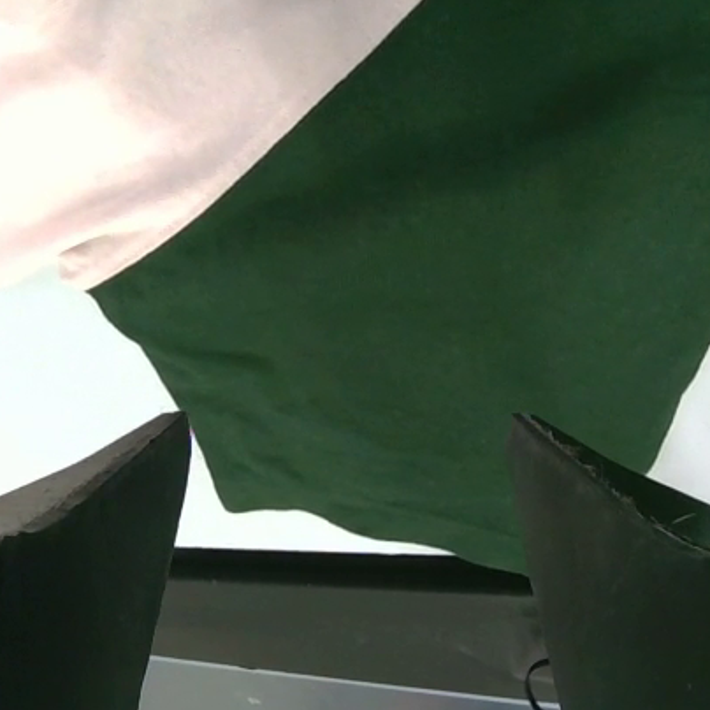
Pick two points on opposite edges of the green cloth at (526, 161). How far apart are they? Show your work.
True size ≈ 13.1 cm
Edge pixels: (397, 29), (705, 345)
Size in pixels = √((705 - 397)² + (345 - 29)²) = 441 px
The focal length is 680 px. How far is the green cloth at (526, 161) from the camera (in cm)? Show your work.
Depth = focal length · true size / size in pixels = 680 · 13.1 / 441 = 20.2 cm
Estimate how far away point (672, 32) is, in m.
0.15
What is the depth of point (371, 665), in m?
0.44
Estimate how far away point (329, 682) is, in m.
0.48
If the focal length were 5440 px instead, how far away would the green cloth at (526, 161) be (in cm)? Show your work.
Depth = focal length · true size / size in pixels = 5440 · 13.1 / 441 = 161.6 cm
